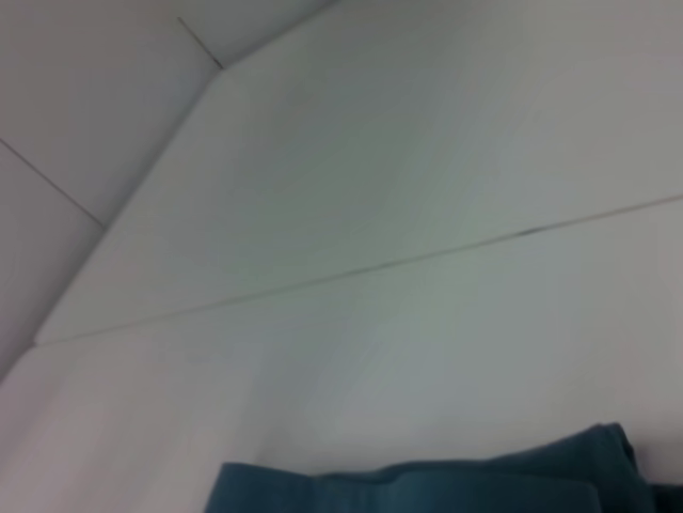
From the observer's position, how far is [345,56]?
0.781 meters

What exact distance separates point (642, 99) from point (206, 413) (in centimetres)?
35.6

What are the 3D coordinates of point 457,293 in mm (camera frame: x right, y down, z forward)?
(66, 20, 385)

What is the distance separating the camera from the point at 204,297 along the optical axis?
1.934 feet

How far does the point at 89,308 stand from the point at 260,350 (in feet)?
1.205

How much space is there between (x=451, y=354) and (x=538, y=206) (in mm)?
108

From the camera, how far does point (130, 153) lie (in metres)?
1.052

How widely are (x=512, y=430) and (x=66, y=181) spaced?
853mm

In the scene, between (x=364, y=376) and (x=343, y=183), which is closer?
(x=364, y=376)

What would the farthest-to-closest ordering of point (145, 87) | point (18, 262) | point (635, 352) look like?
point (145, 87) > point (18, 262) > point (635, 352)

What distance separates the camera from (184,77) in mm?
1140

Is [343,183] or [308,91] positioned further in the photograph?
[308,91]

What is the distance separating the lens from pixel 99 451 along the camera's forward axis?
52.3cm

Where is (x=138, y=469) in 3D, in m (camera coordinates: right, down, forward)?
(-0.151, 0.152, 0.473)

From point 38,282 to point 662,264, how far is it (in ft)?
2.789

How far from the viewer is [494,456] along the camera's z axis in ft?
0.966

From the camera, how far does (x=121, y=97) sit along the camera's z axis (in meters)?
1.045

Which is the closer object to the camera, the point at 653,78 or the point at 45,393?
the point at 653,78

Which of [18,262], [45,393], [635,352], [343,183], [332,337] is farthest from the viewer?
[18,262]

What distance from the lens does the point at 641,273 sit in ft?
1.034

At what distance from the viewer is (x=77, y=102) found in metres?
0.990

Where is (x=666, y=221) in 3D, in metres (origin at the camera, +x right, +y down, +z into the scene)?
(0.159, -0.019, 0.326)

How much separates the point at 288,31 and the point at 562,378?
84.4 cm
